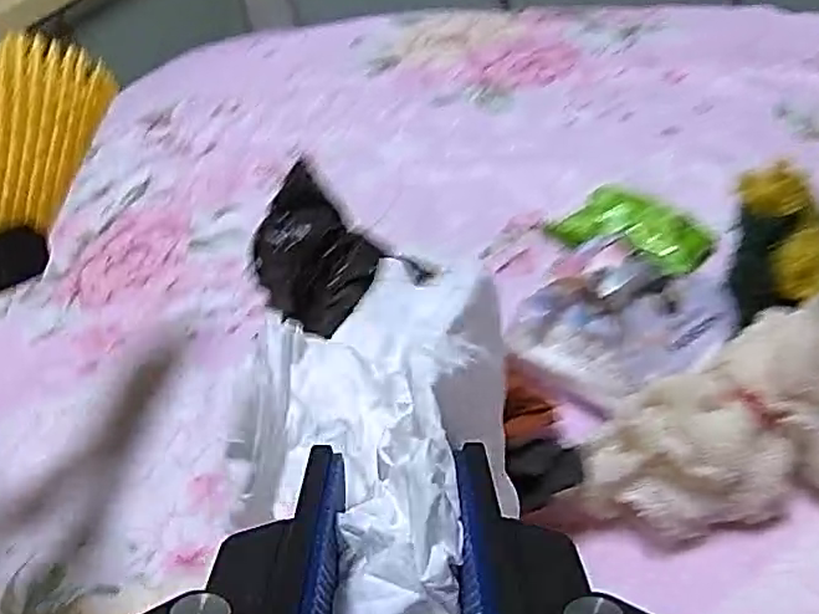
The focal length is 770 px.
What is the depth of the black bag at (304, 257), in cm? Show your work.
Actual span ≈ 4.3 cm
Edge pixels: (266, 296), (344, 219)
Apparent span = √((344 − 266)² + (296 − 219)²) = 110 px
Depth = focal length × actual span ÷ apparent span = 770 × 4.3 ÷ 110 = 30.1 cm
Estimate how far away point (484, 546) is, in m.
0.090
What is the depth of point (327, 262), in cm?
28.5
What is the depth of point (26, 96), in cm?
22.5
